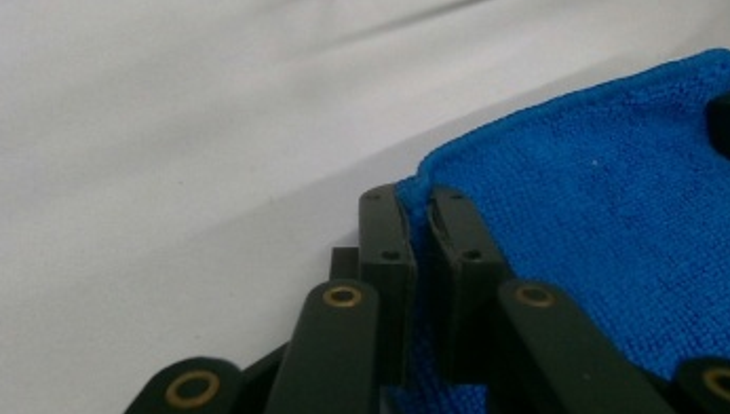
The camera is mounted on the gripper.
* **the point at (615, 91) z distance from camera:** 12 centimeters.
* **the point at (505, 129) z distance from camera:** 11 centimeters.
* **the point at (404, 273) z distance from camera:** 7 centimeters.
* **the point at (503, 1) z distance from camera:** 16 centimeters.
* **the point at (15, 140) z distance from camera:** 10 centimeters.
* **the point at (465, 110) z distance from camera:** 13 centimeters.
